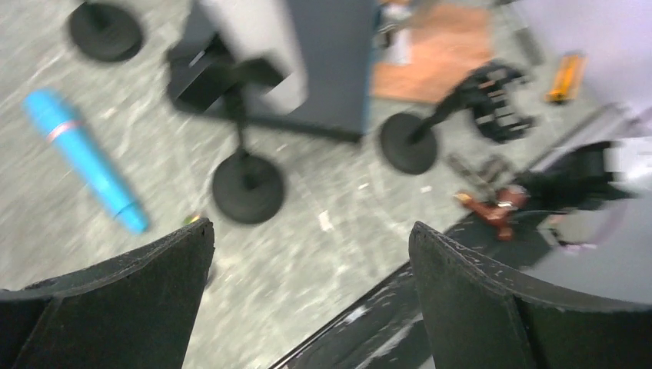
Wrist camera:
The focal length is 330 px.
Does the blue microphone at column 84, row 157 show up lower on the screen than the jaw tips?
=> No.
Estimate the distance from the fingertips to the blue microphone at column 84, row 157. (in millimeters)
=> 429 millimeters.
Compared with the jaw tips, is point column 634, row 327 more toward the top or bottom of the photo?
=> Bottom.
